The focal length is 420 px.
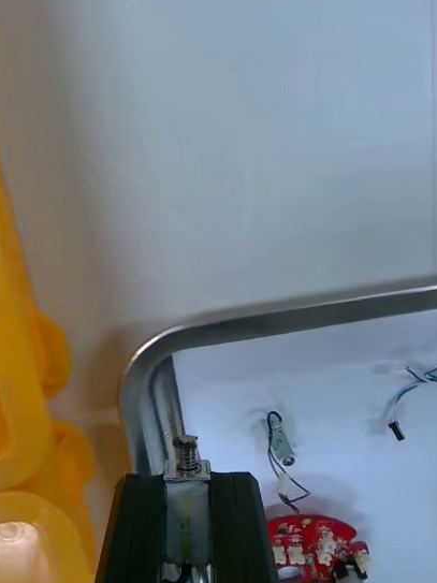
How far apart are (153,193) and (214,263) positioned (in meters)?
0.05

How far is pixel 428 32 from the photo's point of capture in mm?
195

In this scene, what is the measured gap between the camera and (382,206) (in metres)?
0.22

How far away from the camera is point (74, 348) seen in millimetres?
218

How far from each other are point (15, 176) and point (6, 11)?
0.229 feet

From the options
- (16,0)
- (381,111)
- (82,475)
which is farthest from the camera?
(82,475)

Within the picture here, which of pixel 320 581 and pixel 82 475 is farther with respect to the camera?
pixel 320 581

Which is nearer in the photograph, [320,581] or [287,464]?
[287,464]

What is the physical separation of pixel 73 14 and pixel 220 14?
0.211 ft

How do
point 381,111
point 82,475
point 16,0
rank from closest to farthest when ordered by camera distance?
1. point 16,0
2. point 381,111
3. point 82,475

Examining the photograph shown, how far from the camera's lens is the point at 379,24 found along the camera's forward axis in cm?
19.2

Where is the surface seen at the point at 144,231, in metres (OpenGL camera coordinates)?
(-0.037, 0.030, -0.206)

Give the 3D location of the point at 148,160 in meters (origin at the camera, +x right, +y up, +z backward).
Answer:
(-0.033, 0.062, -0.197)

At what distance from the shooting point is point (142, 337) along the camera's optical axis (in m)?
0.22

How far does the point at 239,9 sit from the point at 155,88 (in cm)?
5.0

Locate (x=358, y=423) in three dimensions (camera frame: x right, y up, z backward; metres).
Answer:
(0.079, -0.075, -0.245)

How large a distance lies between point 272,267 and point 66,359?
0.386 feet

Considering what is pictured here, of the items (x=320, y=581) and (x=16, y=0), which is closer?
(x=16, y=0)

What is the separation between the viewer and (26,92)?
18.4cm

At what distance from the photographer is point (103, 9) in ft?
0.59

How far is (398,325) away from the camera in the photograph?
0.23 metres

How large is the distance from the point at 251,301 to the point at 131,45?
0.13 meters

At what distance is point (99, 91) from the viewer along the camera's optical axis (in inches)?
7.37
